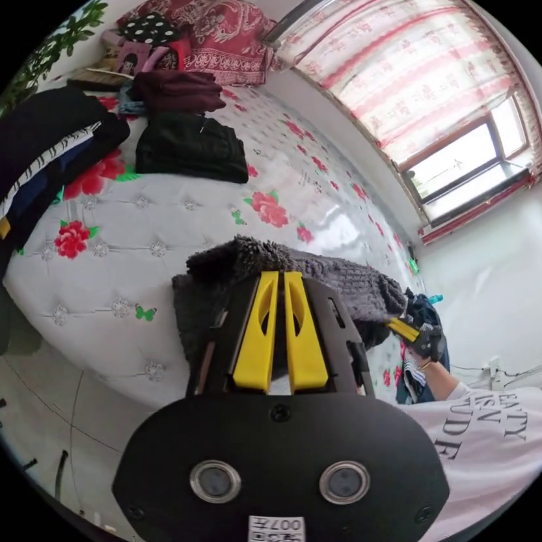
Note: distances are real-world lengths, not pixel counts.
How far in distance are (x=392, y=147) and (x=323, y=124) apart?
2.703 ft

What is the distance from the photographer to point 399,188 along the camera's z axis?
5.363 ft

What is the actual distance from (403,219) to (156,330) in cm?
261.2

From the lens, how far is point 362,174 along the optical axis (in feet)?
5.521

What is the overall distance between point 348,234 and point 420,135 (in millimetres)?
1724

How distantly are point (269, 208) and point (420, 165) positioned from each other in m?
2.330

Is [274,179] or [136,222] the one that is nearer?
[136,222]

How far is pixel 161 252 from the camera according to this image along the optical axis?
0.349 metres

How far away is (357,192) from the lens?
4.623ft

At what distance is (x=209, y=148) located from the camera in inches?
17.87

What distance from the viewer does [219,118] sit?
66.8 centimetres

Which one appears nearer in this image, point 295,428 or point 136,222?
point 295,428

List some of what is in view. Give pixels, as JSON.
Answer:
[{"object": "pants", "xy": [354, 292]}]

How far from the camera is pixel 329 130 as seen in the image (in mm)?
1439

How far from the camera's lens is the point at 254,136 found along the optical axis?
77.0cm

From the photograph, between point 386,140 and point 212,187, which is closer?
point 212,187

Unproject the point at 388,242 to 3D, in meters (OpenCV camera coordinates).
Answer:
(1.054, -0.262, 1.436)

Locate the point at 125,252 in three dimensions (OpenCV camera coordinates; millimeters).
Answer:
(-292, -37, 301)
